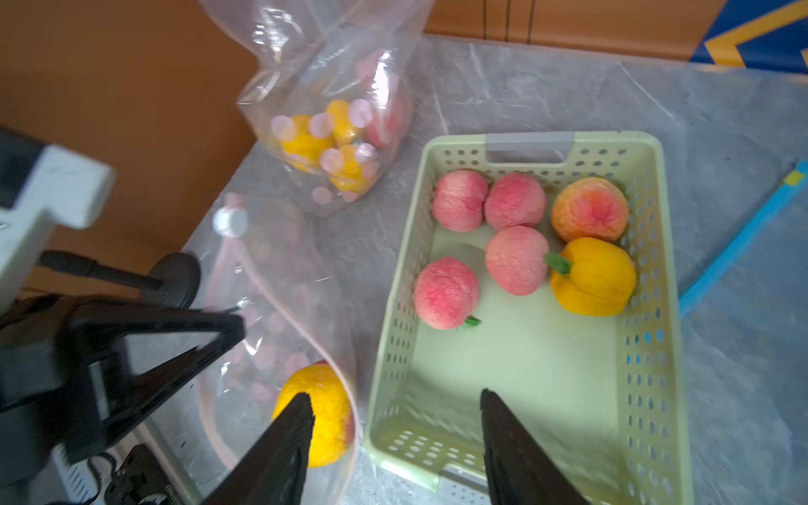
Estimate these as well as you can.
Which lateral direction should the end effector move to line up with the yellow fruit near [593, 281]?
right
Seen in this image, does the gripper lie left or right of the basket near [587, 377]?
left
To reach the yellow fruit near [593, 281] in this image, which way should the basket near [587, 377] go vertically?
up
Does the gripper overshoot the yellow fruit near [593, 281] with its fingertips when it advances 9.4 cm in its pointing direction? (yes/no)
no
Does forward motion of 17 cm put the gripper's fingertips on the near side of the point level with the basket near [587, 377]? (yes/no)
no
